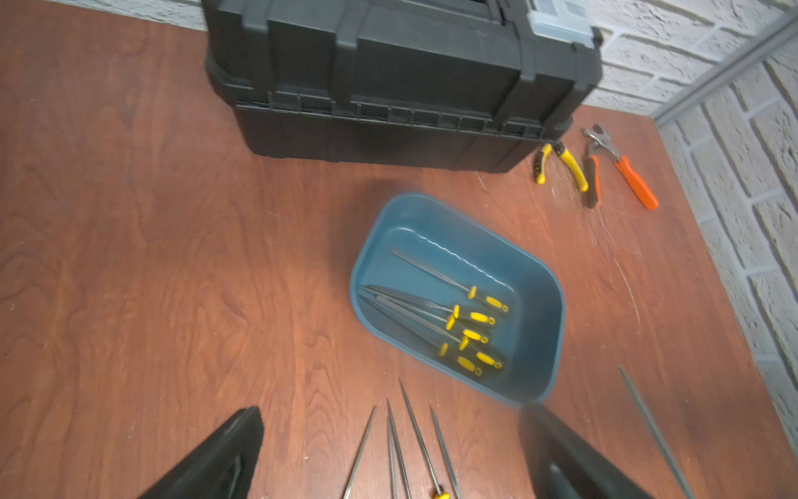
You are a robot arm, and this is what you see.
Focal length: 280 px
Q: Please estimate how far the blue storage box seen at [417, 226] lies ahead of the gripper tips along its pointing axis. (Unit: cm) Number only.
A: 28.7
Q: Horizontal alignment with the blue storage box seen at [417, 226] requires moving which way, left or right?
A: right
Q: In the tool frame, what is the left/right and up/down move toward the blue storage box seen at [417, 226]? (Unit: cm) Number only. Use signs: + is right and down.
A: (3.1, 5.0)
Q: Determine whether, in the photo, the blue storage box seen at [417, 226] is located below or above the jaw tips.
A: above
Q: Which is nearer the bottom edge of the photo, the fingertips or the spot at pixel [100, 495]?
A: the spot at pixel [100, 495]
